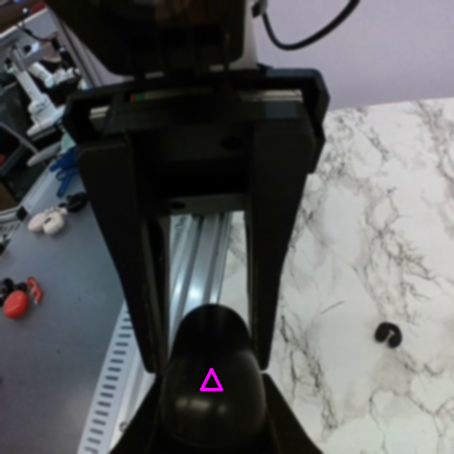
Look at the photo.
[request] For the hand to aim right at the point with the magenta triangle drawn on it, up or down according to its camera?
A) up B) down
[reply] A)
